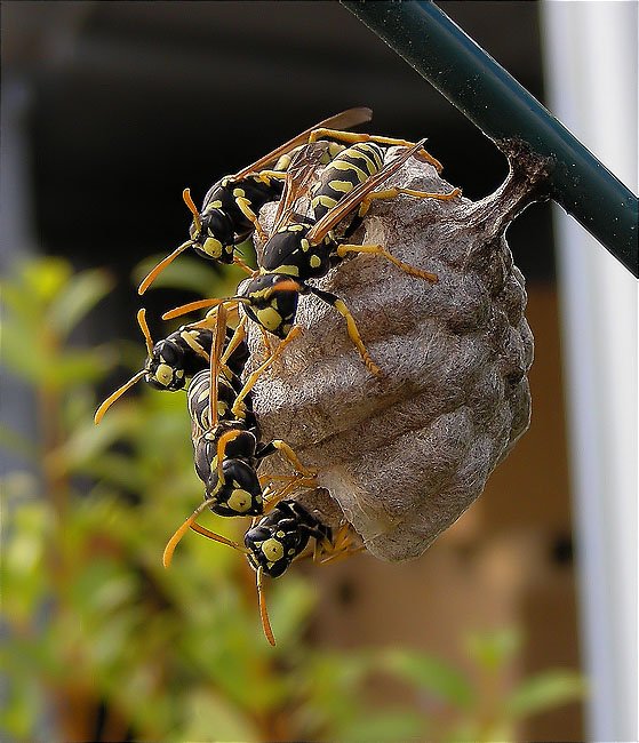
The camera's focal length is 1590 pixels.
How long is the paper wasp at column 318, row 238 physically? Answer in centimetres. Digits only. 1.5
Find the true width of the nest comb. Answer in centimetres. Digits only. 1.9
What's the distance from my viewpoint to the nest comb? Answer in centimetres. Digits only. 10.2
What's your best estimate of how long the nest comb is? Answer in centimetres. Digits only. 2.8
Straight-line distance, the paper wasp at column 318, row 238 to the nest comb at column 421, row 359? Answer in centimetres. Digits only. 1.0
